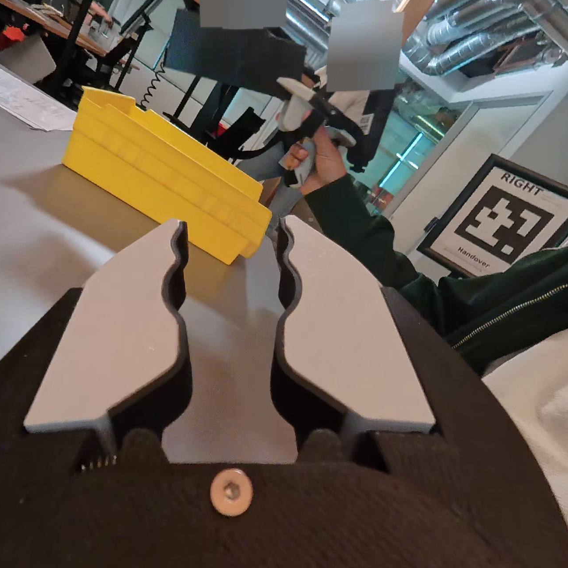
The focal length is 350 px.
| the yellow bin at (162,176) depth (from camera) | 42.6 cm. |
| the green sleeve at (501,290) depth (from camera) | 45.8 cm. |
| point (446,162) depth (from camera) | 382.8 cm. |
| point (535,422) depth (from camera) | 34.6 cm. |
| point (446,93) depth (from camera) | 416.3 cm. |
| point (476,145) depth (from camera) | 356.8 cm. |
